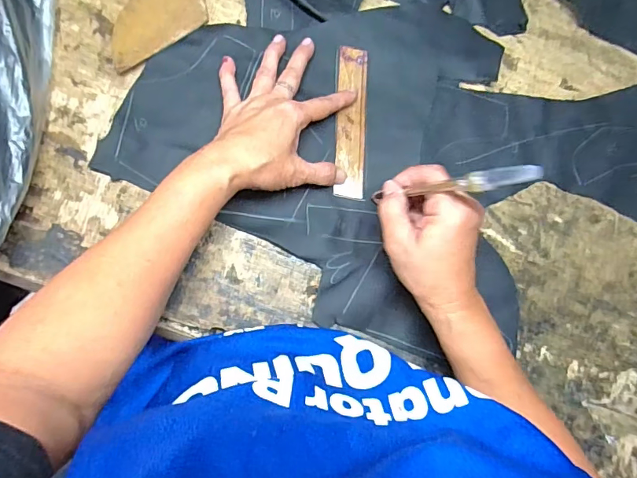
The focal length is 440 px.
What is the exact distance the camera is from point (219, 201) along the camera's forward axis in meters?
0.32

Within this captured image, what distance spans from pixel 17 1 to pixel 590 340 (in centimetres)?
55.1

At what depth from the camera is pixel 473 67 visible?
16.20 inches

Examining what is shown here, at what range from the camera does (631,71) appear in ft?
1.42

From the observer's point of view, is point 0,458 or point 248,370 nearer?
point 0,458

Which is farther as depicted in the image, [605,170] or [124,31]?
[605,170]

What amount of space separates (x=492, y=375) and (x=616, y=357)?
172 mm

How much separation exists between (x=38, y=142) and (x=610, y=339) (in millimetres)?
521

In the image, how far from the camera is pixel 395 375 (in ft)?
0.96

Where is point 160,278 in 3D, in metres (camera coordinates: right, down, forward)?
(-0.107, 0.027, 0.300)

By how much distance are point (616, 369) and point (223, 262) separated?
36.1 cm

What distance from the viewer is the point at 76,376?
0.876 ft

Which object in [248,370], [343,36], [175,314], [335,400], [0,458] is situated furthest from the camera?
[343,36]

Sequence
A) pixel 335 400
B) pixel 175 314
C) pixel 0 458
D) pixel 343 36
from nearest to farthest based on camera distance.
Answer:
pixel 0 458, pixel 335 400, pixel 175 314, pixel 343 36

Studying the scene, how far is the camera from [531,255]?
15.91 inches

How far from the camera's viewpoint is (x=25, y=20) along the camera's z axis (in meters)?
0.35

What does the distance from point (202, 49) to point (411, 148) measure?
0.20m

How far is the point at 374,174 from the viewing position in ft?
1.28

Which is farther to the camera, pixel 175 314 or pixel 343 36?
pixel 343 36

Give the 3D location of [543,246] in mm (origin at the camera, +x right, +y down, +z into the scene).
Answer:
(205, 7, 406)

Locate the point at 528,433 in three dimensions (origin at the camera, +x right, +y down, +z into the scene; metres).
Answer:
(0.112, 0.104, 0.238)

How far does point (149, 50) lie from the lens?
0.38m

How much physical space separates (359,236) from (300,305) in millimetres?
78
